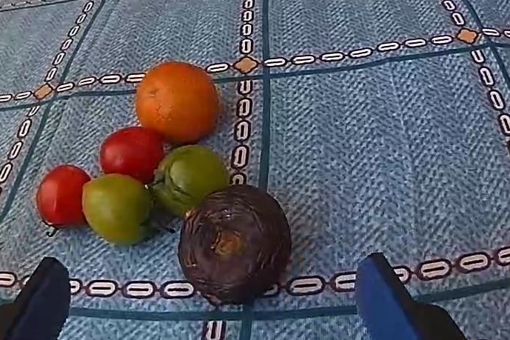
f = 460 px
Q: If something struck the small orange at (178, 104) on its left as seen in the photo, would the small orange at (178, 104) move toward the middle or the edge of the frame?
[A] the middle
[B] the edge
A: A
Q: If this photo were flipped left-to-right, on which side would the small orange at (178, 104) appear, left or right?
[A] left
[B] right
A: B
